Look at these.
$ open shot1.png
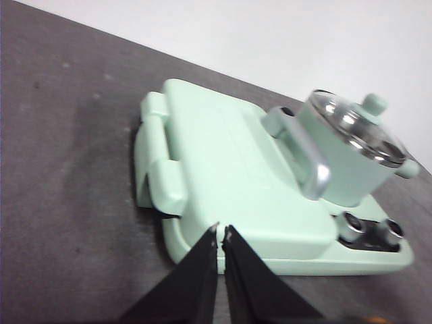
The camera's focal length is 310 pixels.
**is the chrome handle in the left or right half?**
right

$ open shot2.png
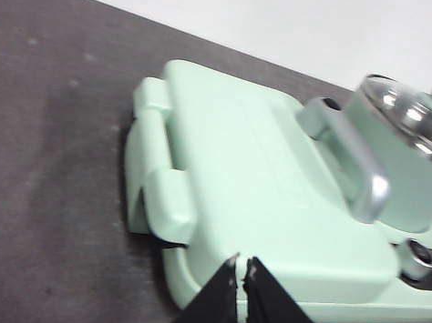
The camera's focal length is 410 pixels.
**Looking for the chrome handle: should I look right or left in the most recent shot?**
right

